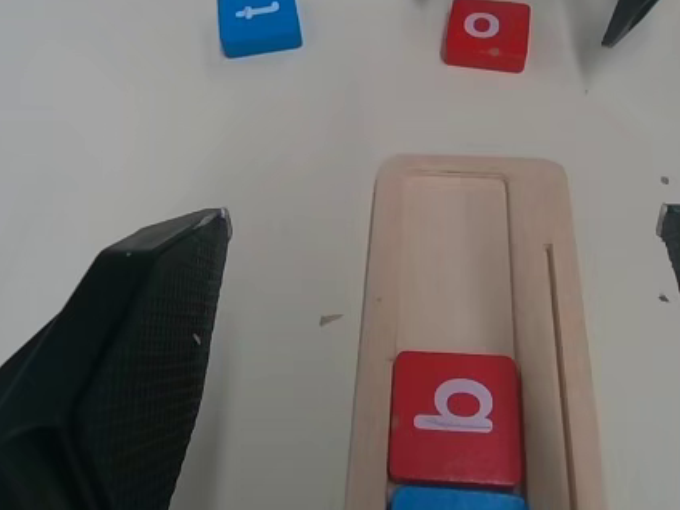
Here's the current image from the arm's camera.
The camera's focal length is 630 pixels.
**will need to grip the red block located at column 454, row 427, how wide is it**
0.029m

